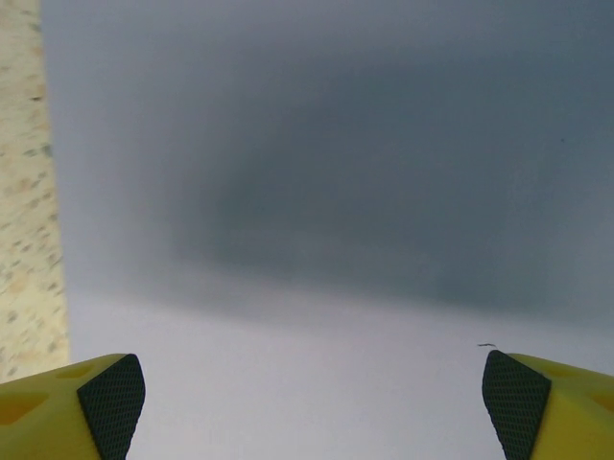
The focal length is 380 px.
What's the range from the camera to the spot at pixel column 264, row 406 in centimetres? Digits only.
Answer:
13.3
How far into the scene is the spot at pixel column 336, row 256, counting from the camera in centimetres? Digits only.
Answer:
12.2
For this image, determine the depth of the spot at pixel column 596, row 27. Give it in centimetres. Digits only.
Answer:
10.6
